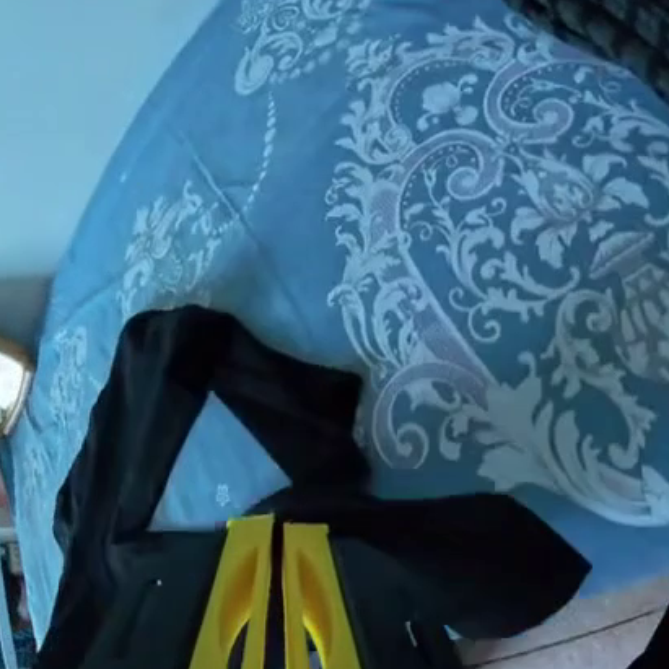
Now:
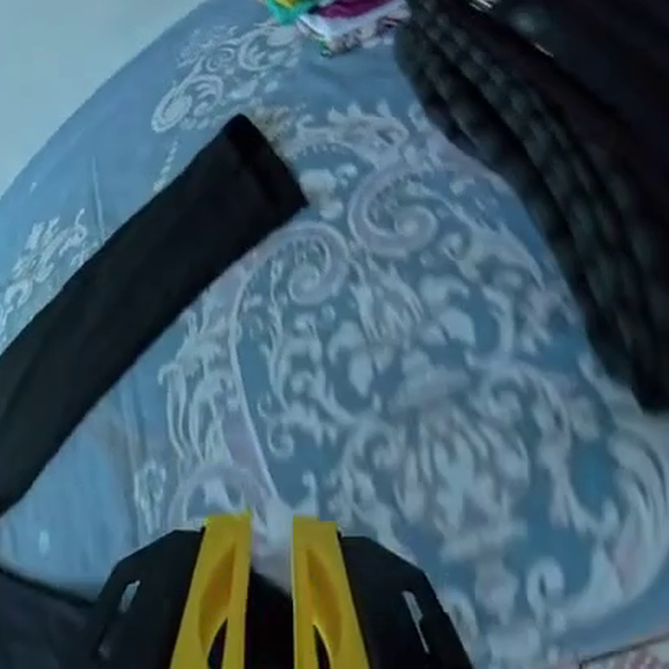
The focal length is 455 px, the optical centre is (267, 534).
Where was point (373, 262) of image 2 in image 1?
[527, 152]
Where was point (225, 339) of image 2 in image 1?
[395, 249]
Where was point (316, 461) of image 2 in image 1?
[528, 338]
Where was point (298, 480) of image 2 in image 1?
[515, 361]
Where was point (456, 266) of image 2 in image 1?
[607, 142]
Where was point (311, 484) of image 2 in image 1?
[529, 361]
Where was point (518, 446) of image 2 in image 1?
out of view
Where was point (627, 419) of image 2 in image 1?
out of view
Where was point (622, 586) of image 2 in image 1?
out of view
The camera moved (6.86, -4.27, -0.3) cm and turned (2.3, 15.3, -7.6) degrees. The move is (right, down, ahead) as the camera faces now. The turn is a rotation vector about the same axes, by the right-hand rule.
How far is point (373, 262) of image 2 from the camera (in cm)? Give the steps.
In image 1: (527, 152)
Lens distortion: too large to triangulate
Estimated depth ≈ 25.3 cm
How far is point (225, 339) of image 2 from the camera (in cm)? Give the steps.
In image 1: (395, 249)
Lens distortion: too large to triangulate
Estimated depth ≈ 31.8 cm
